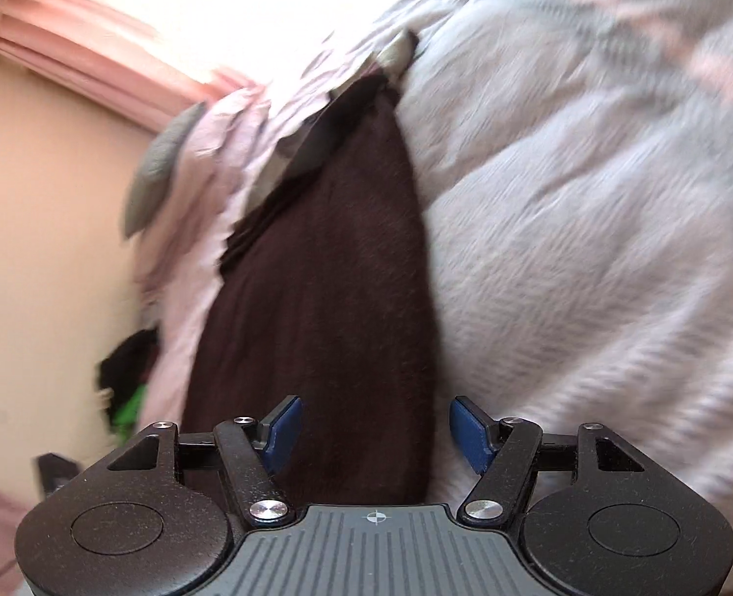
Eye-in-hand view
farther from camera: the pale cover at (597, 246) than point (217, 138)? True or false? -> false
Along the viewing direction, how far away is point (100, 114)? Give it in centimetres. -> 154.3
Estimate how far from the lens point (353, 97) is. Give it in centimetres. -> 30.0
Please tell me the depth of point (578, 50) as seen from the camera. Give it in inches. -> 6.9
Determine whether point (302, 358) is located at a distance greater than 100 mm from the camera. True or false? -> true
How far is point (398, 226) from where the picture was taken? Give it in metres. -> 0.201
